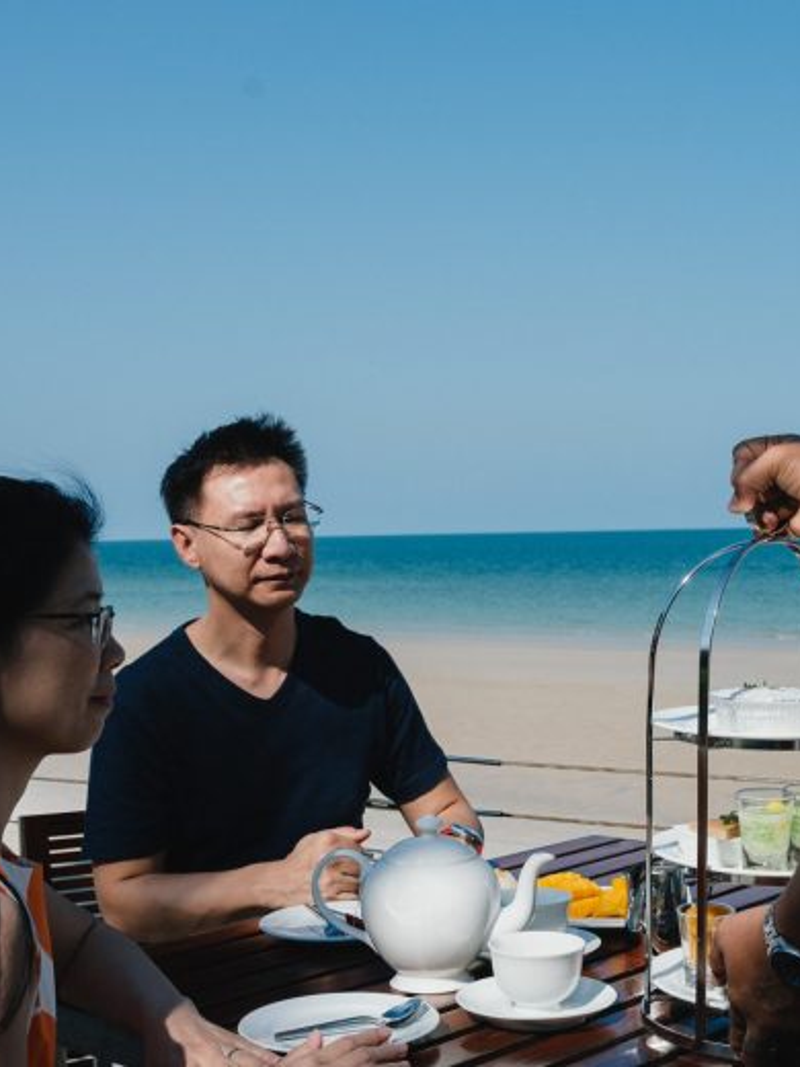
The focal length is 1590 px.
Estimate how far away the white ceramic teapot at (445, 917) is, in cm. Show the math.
Edge pixels: (311, 904), (534, 904)
Real size ≈ 30.3 cm
Size in pixels = 534 - 311 = 223 px
Depth = focal length · real size / size in pixels = 1590 · 30.3 / 223 = 216.0 cm
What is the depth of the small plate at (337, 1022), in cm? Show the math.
Edge pixels: (236, 1028), (439, 1014)
Real size ≈ 25.9 cm
Size in pixels = √((439 - 236)² + (1028 - 1014)²) = 203 px
Depth = focal length · real size / size in pixels = 1590 · 25.9 / 203 = 202.9 cm
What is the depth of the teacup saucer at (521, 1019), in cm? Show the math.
Edge pixels: (456, 1004), (618, 1002)
Real size ≈ 20.7 cm
Size in pixels = √((618 - 456)² + (1004 - 1002)²) = 162 px
Depth = focal length · real size / size in pixels = 1590 · 20.7 / 162 = 203.2 cm
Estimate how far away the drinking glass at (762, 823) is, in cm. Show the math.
Edge pixels: (763, 787), (763, 871)
Real size ≈ 11.1 cm
Size in pixels = 871 - 787 = 84 px
Depth = focal length · real size / size in pixels = 1590 · 11.1 / 84 = 210.1 cm
